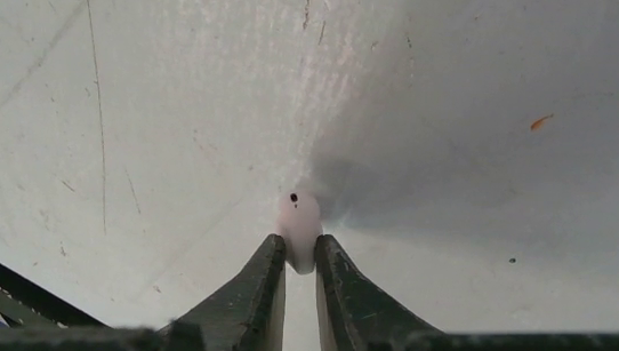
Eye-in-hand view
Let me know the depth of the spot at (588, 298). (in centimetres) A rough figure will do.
approximately 14 cm
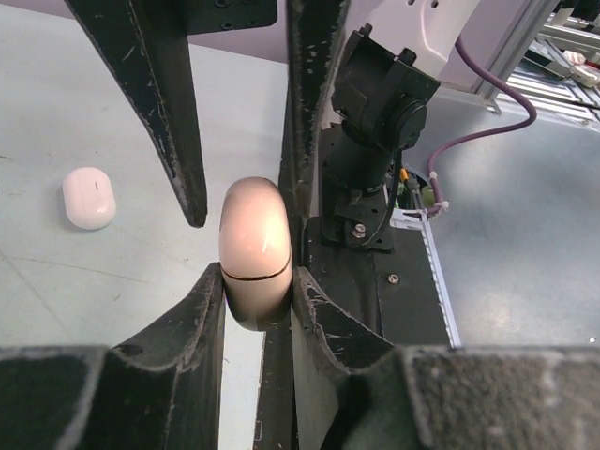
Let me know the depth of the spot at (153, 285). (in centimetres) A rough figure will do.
approximately 31 cm
